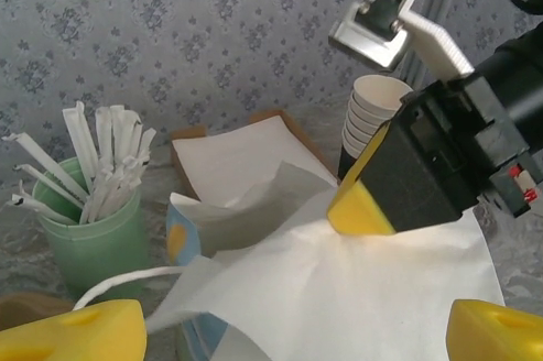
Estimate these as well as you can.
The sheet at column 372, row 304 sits 4.9 inches from the gripper's fingertips.
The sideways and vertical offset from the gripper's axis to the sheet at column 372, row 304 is 1.5 inches to the right and 3.1 inches down.
